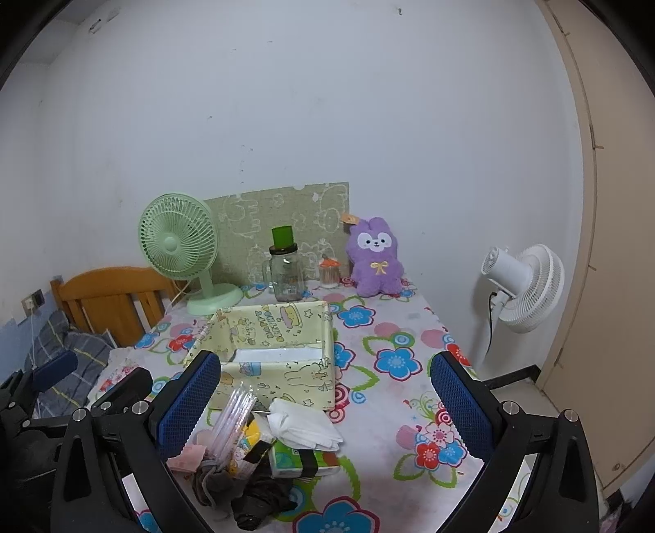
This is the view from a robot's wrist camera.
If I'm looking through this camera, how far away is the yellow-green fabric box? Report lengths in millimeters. 284 millimeters
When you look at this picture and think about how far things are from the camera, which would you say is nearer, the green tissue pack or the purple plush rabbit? the green tissue pack
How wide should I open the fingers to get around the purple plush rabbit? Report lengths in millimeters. 122 millimeters
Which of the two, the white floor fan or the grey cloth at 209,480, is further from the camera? the white floor fan
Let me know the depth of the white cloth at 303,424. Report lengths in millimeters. 231 millimeters
